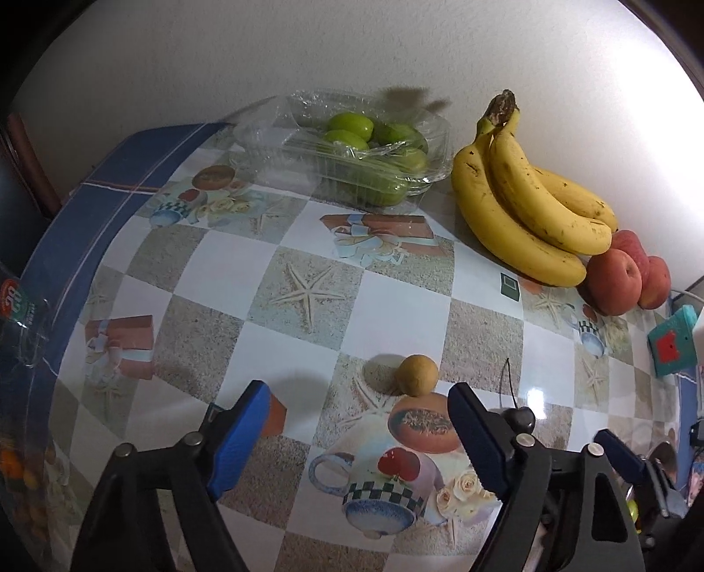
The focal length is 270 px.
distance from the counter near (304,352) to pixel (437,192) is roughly 20.4 cm
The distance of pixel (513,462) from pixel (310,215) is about 21.6 cm.
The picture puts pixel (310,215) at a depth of 21.6 cm.
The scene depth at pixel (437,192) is 24.9 cm.
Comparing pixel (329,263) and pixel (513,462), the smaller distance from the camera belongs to pixel (513,462).
